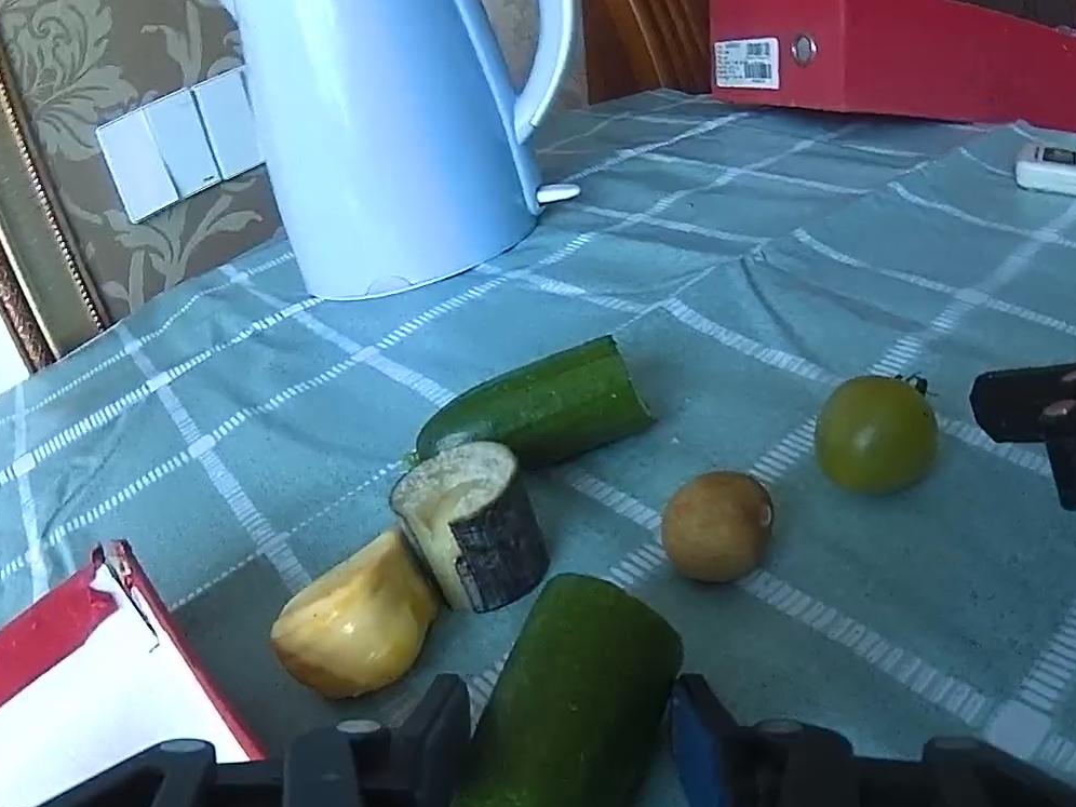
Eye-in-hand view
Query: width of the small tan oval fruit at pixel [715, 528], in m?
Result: 0.028
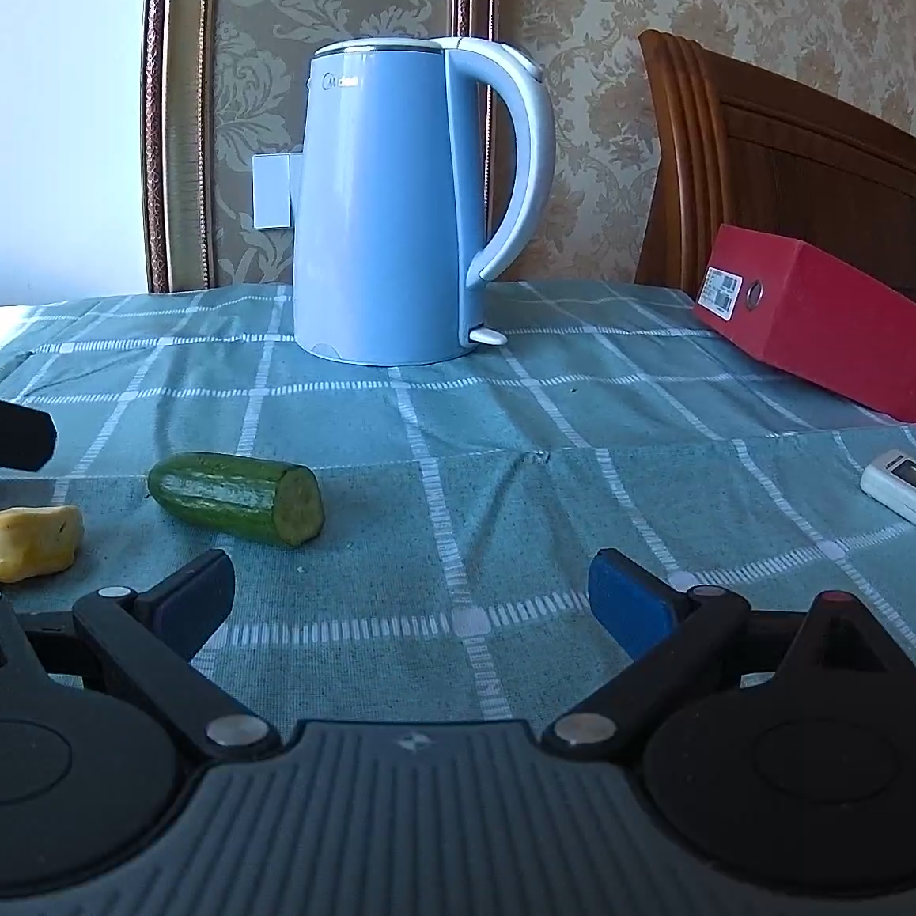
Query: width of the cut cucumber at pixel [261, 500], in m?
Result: 0.031
